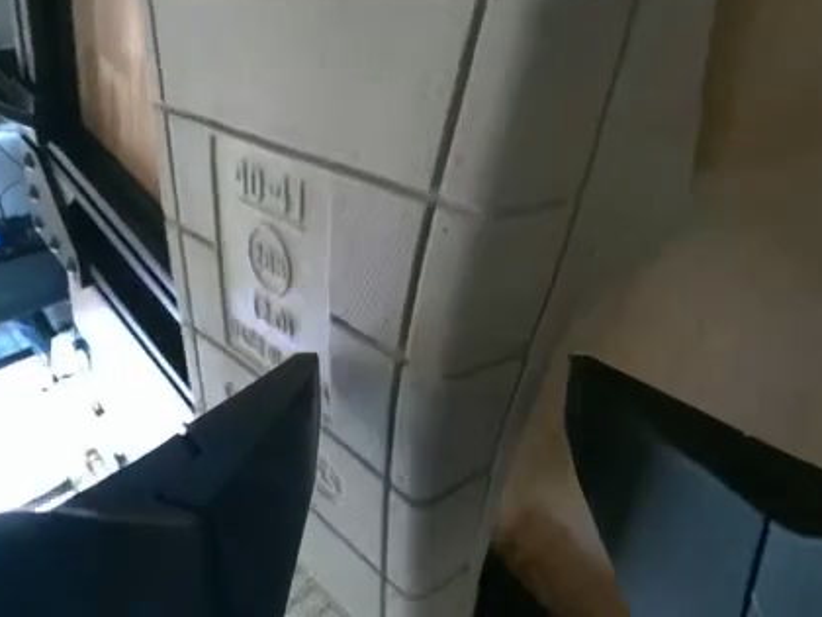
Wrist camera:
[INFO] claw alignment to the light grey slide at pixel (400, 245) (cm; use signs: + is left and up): [0.8, 2.8]
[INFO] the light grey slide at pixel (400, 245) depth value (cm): 9.1
